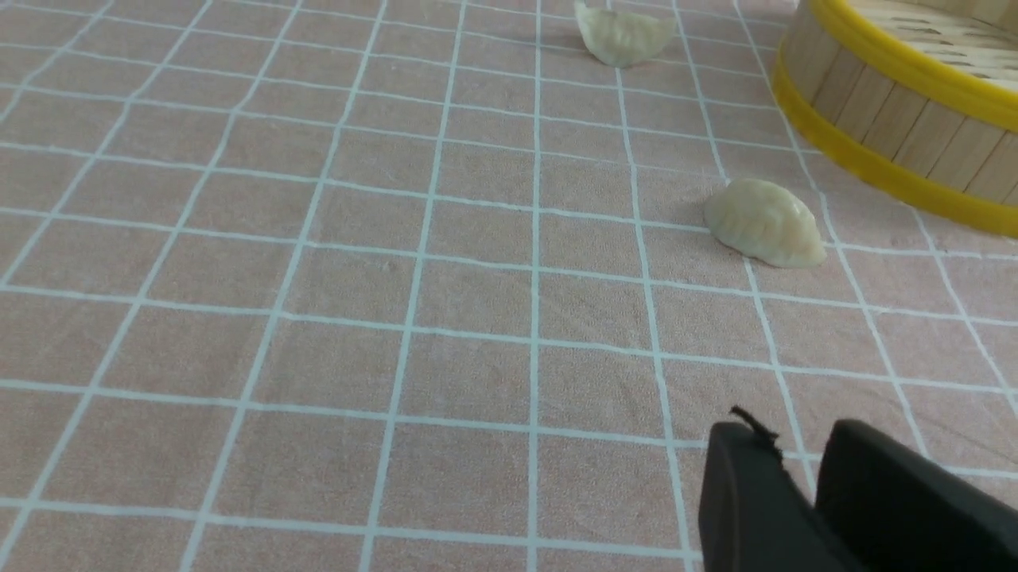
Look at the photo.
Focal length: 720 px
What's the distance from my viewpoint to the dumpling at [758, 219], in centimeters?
32.2
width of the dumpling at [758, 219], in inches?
1.4
